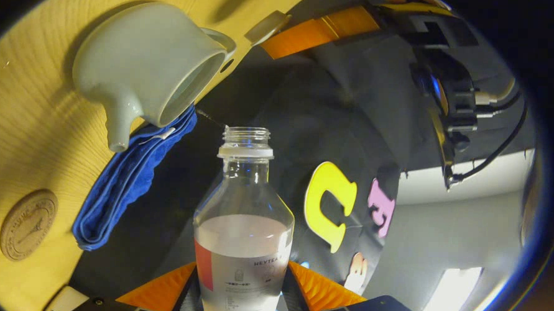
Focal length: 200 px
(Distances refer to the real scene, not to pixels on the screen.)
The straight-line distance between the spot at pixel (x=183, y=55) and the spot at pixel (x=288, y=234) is 4.3 inches.
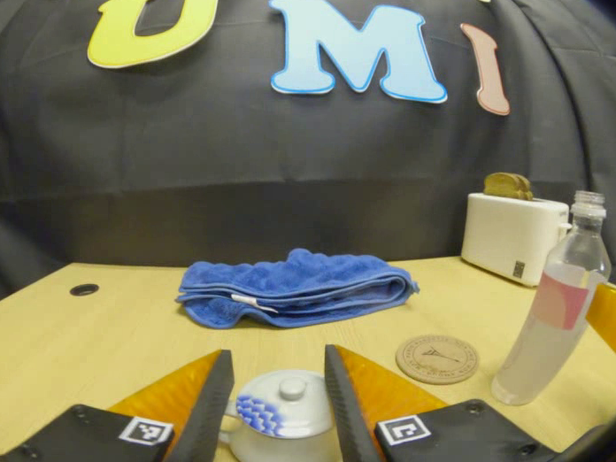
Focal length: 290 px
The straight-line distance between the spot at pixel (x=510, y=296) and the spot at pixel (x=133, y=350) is 22.3 inches.
